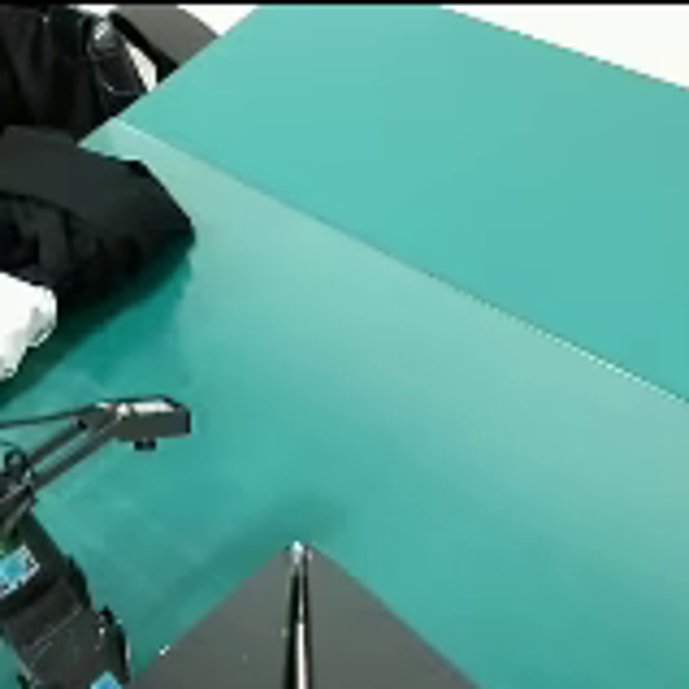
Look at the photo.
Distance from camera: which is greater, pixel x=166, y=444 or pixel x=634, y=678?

Pixel x=166, y=444.

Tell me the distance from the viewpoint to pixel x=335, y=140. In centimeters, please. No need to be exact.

~93cm.

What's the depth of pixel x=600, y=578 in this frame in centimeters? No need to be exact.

~63cm.

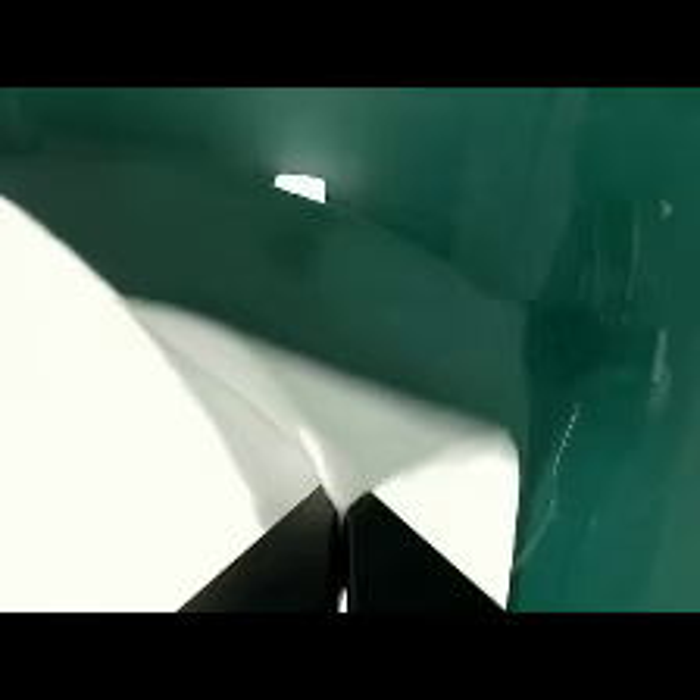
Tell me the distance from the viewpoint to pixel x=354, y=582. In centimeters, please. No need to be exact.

~12cm.

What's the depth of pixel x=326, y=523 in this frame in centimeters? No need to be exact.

~14cm.

